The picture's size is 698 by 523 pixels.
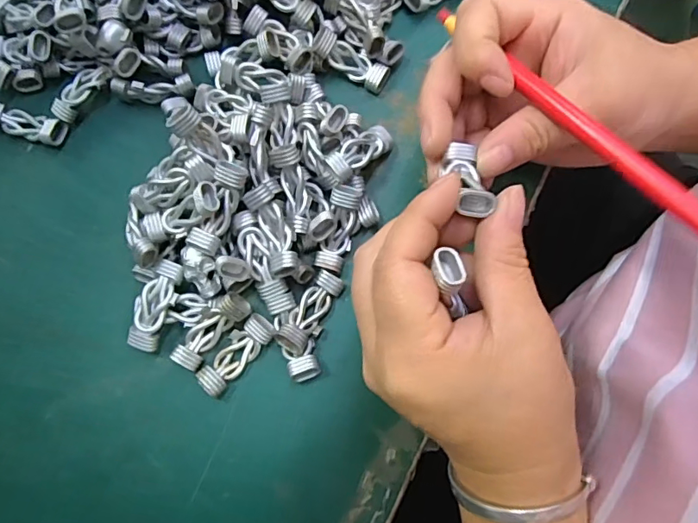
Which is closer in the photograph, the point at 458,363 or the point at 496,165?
the point at 458,363

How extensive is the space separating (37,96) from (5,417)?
0.584 feet

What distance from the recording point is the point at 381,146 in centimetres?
26.8

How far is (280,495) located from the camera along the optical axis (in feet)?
0.79

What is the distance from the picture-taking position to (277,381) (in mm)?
250

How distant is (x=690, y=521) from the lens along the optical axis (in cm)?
16.3

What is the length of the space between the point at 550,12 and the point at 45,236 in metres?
0.27

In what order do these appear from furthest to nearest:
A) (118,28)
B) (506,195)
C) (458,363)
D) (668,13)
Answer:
1. (668,13)
2. (118,28)
3. (506,195)
4. (458,363)

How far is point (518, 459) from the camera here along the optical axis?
17.3 centimetres

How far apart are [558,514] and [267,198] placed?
0.18 meters

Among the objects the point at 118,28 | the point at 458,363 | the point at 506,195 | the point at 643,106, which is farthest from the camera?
the point at 118,28

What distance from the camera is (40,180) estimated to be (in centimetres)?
27.5

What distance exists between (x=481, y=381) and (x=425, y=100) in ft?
0.40

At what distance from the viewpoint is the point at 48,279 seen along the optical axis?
0.26m

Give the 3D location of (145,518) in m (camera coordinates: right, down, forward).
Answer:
(-0.098, 0.124, 0.235)

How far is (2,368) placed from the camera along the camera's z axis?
25.0 cm

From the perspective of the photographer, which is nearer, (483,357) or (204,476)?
(483,357)

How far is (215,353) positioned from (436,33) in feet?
0.74

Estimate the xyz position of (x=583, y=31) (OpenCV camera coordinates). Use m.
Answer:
(0.097, -0.095, 0.210)

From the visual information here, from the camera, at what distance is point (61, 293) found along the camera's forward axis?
0.26 m

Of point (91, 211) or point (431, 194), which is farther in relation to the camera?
point (91, 211)

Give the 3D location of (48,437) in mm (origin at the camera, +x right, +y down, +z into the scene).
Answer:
(-149, 88, 242)

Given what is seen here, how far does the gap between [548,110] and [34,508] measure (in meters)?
0.30
